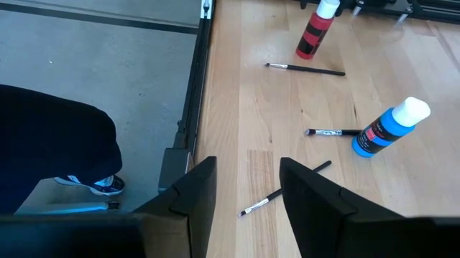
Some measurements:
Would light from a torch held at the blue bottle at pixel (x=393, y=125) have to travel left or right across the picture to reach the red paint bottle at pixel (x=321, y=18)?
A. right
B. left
B

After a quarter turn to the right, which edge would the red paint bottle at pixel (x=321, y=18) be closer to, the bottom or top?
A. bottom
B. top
A

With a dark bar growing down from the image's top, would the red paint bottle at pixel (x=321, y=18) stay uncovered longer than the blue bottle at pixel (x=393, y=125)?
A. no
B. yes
A

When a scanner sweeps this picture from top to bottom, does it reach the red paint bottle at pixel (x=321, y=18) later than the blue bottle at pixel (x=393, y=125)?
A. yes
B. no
B

